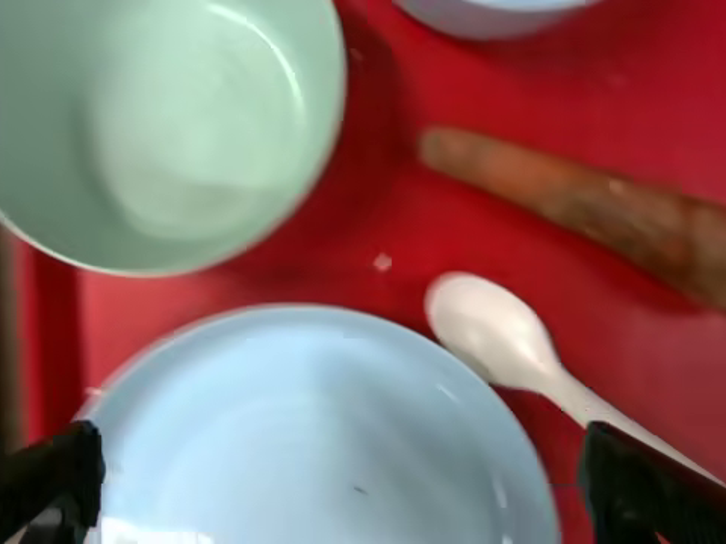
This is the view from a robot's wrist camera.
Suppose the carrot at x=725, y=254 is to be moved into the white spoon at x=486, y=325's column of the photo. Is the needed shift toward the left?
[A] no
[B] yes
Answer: [B] yes
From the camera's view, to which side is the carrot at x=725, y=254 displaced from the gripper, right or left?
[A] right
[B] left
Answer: [A] right
